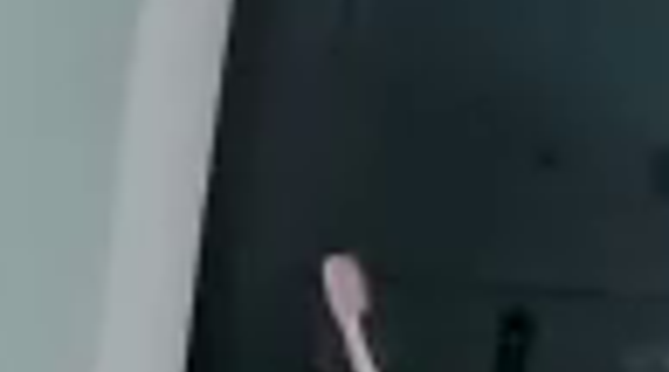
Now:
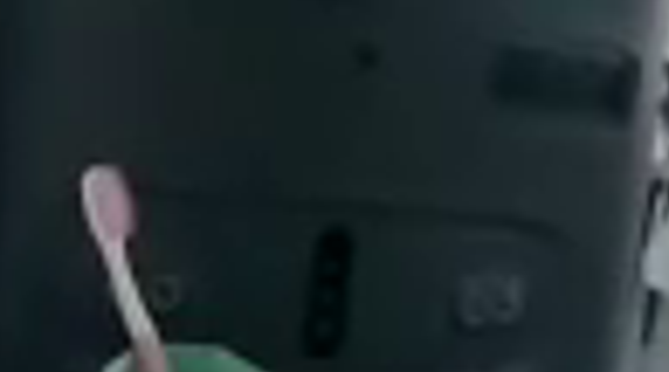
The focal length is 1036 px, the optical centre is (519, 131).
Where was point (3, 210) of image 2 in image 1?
[239, 294]
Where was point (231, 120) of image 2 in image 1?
[430, 215]
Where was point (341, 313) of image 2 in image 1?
out of view
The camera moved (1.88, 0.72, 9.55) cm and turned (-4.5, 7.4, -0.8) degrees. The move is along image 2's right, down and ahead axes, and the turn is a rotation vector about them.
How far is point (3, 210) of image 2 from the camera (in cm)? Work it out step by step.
Match in image 1: (239, 294)
Lens distortion: too large to triangulate
Estimated depth ≈ 58.2 cm
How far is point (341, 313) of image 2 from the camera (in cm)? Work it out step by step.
Match in image 1: out of view, so can't triangulate
Estimated depth ≈ 67.0 cm
